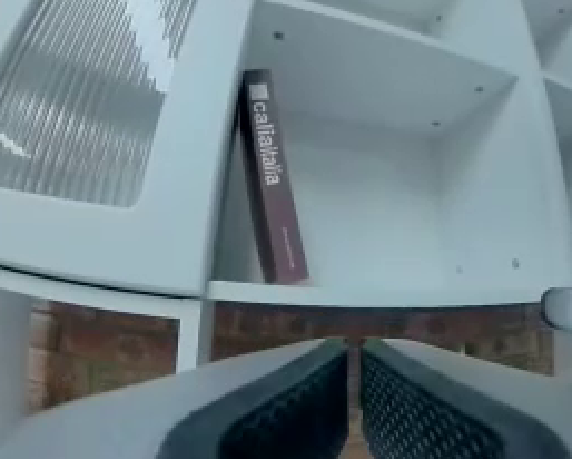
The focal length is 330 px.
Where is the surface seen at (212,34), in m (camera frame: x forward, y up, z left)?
(0.291, 0.184, 0.076)

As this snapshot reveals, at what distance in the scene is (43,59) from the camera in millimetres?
275

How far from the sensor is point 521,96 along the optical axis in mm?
378

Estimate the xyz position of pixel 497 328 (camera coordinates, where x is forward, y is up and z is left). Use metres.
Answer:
(0.637, -0.231, -0.447)

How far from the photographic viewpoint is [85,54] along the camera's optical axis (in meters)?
0.281

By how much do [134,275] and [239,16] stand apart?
258 mm

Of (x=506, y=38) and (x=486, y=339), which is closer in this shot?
(x=506, y=38)

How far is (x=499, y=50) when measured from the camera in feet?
1.388

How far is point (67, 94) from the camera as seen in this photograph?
0.275m

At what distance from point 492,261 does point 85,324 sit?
635 mm

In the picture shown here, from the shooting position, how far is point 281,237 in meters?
0.339

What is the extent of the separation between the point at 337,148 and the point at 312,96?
0.101m

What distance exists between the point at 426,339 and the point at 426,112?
43.2 cm

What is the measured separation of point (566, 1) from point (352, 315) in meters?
0.809

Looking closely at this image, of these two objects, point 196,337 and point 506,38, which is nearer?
point 196,337

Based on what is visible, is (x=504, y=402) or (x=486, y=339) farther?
(x=486, y=339)

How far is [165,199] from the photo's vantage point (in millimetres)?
266

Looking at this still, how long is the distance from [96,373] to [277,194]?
428 mm

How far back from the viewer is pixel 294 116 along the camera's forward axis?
55.9 centimetres

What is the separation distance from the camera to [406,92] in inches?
18.37

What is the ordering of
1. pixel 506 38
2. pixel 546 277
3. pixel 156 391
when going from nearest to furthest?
1. pixel 156 391
2. pixel 546 277
3. pixel 506 38

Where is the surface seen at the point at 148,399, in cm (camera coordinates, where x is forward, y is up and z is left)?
(7.6, -4.0, 3.3)

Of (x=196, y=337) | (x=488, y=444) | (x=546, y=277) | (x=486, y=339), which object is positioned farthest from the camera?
(x=486, y=339)
